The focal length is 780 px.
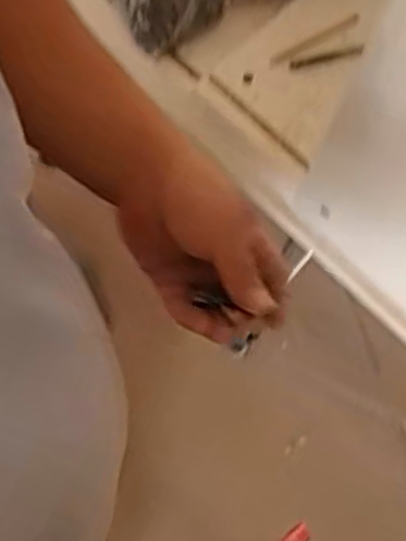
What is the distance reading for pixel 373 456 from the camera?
1.445 m

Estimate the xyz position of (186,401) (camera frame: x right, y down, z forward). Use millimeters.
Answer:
(-32, 250, 1531)

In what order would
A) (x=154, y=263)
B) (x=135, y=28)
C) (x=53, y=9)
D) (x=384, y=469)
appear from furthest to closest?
(x=384, y=469), (x=135, y=28), (x=154, y=263), (x=53, y=9)

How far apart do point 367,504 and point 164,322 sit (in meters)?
0.494

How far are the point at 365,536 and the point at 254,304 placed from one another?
41.67 inches

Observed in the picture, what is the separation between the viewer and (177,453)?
152.1 cm

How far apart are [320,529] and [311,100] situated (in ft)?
2.965

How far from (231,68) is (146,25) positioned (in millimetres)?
99

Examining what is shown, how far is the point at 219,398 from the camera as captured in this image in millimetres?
1519

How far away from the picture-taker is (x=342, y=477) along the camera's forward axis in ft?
4.767

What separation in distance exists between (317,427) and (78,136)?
1.070 metres

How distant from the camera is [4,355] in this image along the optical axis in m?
0.349

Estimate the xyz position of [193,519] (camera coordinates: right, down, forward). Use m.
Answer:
(-0.019, 0.453, 1.469)

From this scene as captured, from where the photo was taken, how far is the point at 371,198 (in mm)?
629

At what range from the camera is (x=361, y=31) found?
32.90 inches

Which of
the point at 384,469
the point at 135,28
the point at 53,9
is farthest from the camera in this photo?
the point at 384,469

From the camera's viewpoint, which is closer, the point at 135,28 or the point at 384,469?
the point at 135,28

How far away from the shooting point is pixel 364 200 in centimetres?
64.3

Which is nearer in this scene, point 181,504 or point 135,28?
point 135,28

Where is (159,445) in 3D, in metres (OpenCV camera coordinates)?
(-0.084, 0.334, 1.529)

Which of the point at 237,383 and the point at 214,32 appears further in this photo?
the point at 237,383

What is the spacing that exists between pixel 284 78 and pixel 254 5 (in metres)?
0.100

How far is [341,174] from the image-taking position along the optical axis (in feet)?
2.102
